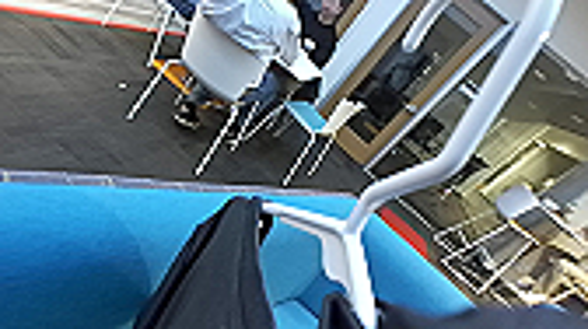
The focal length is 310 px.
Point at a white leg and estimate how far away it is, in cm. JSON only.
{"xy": [292, 173], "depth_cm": 251.0}
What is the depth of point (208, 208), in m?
0.513
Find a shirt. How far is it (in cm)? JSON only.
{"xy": [260, 22], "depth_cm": 140.6}
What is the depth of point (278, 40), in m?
1.478
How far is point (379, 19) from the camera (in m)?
3.308
